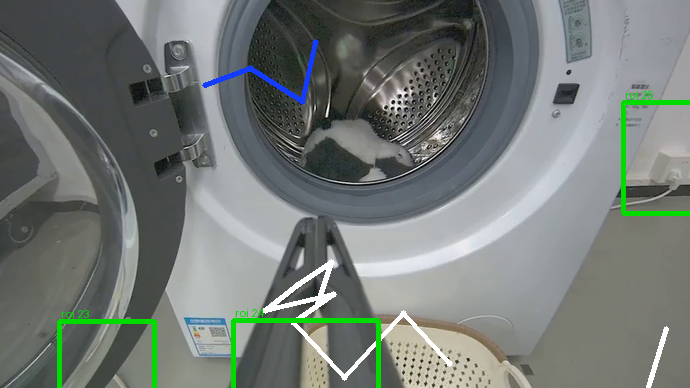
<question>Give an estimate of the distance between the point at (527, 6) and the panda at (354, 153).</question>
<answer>~32.5 centimetres</answer>
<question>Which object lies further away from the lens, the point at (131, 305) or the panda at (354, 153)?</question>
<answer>the panda at (354, 153)</answer>
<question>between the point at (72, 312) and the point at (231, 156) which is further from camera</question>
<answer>the point at (231, 156)</answer>
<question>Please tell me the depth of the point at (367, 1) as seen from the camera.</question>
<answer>~63.1 centimetres</answer>
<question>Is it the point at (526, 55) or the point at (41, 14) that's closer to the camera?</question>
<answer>the point at (41, 14)</answer>
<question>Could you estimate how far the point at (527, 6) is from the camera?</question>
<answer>~32.7 centimetres</answer>
